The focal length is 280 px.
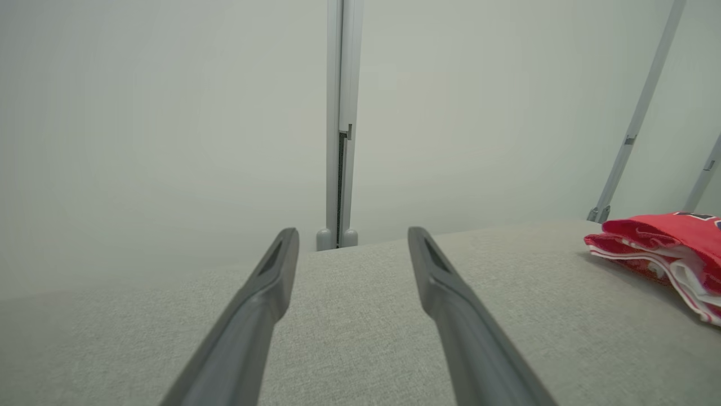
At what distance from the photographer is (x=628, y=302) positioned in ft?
1.019

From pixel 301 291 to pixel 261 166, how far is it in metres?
0.386

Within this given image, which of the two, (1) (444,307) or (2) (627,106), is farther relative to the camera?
(2) (627,106)

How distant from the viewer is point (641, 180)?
3.390 ft

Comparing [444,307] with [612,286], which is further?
[612,286]

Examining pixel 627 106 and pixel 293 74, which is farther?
pixel 627 106

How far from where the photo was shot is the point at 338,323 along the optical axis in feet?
0.852

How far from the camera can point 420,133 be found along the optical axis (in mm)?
685

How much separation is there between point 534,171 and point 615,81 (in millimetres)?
370

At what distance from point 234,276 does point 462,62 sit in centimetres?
66.1

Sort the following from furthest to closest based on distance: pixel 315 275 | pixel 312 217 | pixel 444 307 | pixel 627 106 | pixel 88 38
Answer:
pixel 627 106 > pixel 312 217 > pixel 88 38 > pixel 315 275 > pixel 444 307

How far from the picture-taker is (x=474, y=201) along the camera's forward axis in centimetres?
83.2

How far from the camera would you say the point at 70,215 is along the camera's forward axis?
51.4 cm

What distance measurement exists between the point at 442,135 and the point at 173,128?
1.973 feet

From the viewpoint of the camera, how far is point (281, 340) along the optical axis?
239 mm

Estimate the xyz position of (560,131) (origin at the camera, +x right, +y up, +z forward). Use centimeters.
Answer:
(60.5, 25.2, 83.1)

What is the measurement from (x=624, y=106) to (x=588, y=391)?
1086 millimetres

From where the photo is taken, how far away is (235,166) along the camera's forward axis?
0.586 metres

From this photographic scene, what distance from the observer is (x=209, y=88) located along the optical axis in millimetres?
515

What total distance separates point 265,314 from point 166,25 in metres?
0.607

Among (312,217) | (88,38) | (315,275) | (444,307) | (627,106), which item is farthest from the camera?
(627,106)

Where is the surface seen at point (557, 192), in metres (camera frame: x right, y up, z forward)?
(0.672, 0.075, 0.938)

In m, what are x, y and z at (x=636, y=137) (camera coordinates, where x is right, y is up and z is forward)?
(0.962, 0.269, 0.931)
